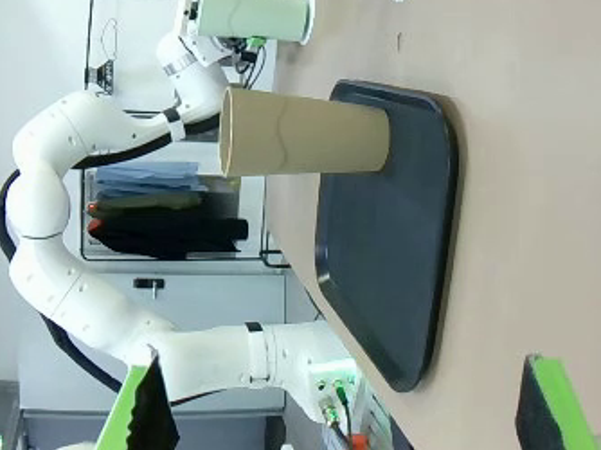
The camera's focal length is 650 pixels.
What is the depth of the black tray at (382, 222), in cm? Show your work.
True size ~ 26.1 cm
Edge pixels: (369, 355), (399, 90)
Apparent size = sqrt((399 - 369)**2 + (355 - 90)**2) = 267 px
Depth = focal length * true size / apparent size = 650 * 26.1 / 267 = 63.5 cm
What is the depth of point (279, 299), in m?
4.774
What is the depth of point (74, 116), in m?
1.044
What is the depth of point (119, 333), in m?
1.002
